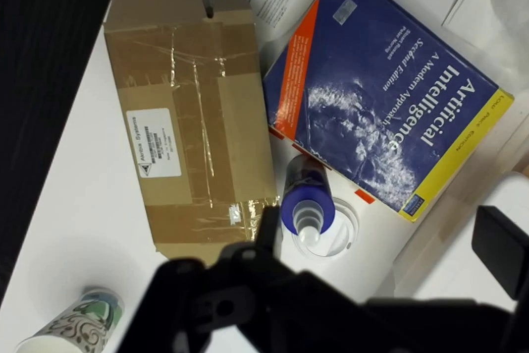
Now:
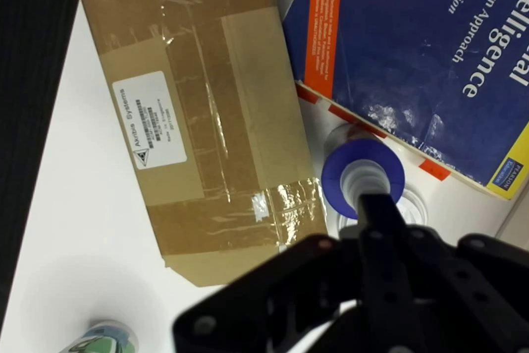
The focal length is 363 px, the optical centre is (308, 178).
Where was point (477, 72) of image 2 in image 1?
[399, 133]
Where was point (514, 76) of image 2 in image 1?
[424, 138]
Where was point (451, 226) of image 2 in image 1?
[374, 235]
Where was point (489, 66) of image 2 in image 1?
[407, 129]
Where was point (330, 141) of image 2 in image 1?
[291, 166]
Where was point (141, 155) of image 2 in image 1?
[145, 167]
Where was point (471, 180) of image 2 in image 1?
[388, 207]
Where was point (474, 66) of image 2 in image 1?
[397, 128]
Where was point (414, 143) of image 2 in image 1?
[351, 177]
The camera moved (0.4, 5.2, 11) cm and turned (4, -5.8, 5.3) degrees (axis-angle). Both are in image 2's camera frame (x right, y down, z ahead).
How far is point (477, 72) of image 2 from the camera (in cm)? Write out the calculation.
Match in image 1: (399, 133)
Lens distortion: small
With the camera's turn undone = (399, 133) rotated by (-4, 5.8, -5.3) degrees = (435, 147)
Disparity in y = 147 - 72 = 75 px
Pixels from centre = 147 - 178 = -31 px
Depth = (focal length * move down - pixels from centre * move ahead) / disparity = (363 * 5.2 - (-31) * 11) / 75 = (1887.6 - (-341)) / 75 = 2228.6 / 75 = 29.7 cm
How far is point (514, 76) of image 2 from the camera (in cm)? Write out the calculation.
Match in image 1: (424, 138)
Lens distortion: small
With the camera's turn undone = (424, 138) rotated by (-4, 5.8, -5.3) degrees = (462, 150)
Disparity in y = 150 - 76 = 74 px
Pixels from centre = 150 - 178 = -28 px
Depth = (focal length * move down - pixels from centre * move ahead) / disparity = (363 * 5.2 - (-28) * 11) / 74 = (1887.6 - (-308)) / 74 = 2195.6 / 74 = 29.7 cm
